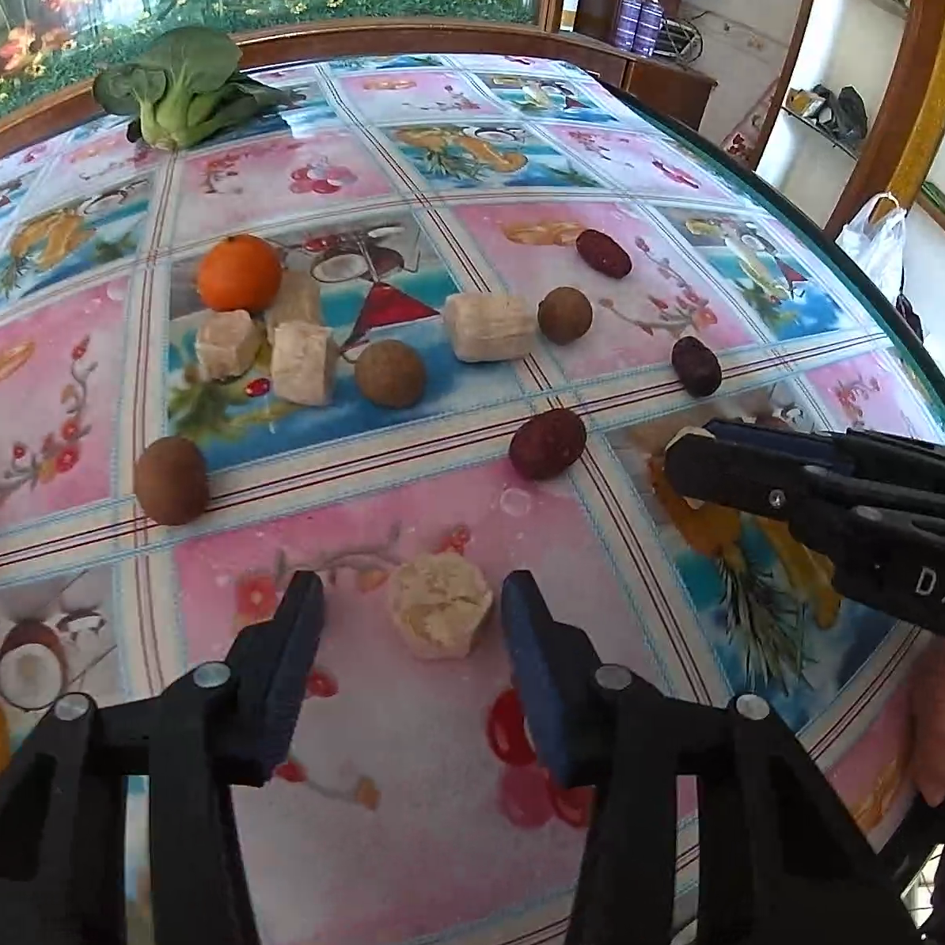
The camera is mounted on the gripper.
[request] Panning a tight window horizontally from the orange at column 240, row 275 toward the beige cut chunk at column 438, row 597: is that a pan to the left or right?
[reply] Right
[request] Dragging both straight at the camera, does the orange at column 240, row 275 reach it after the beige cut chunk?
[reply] Yes
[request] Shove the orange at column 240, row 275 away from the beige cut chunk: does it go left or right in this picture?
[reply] Left
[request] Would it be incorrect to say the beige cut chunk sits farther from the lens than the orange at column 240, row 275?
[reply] Yes
